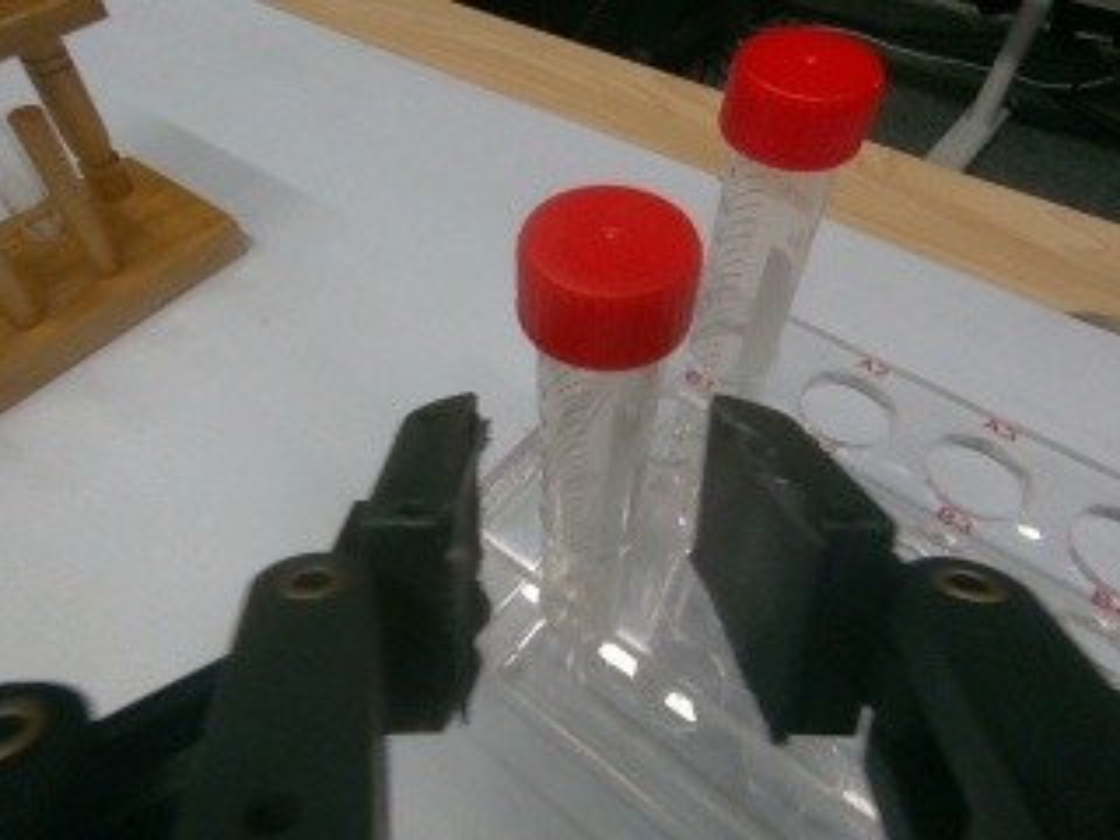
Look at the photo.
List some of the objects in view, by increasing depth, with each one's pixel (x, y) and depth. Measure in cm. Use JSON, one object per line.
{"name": "glass test tube", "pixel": [607, 274], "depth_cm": 8.0}
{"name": "glass test tube", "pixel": [799, 103], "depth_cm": 10.2}

